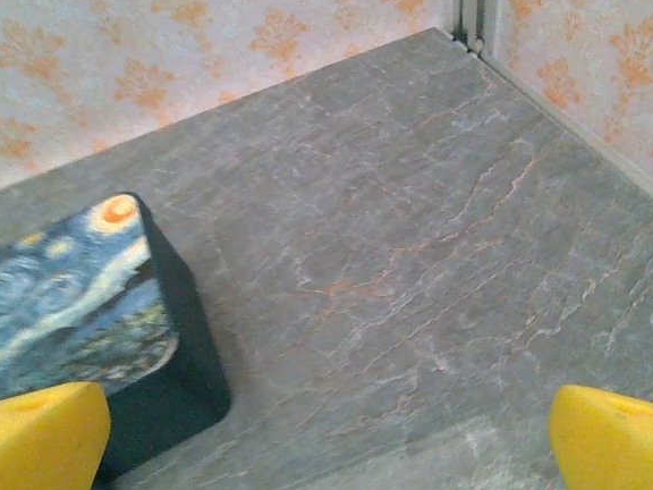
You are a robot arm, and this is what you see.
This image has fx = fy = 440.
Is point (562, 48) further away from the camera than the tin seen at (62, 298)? Yes.
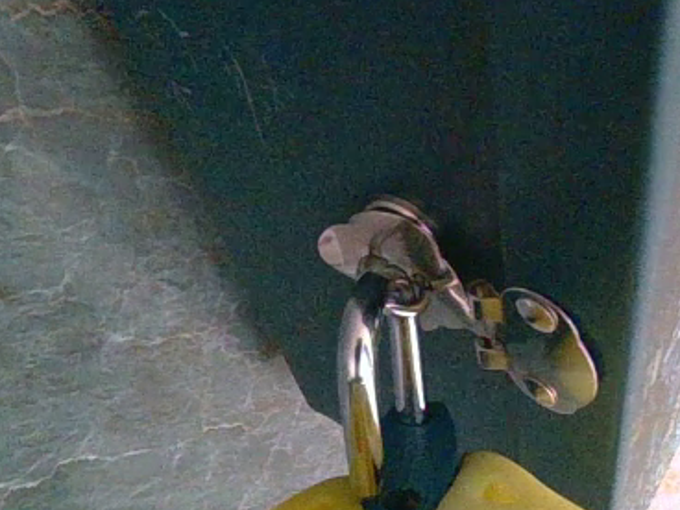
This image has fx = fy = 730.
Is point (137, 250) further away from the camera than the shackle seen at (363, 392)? Yes.
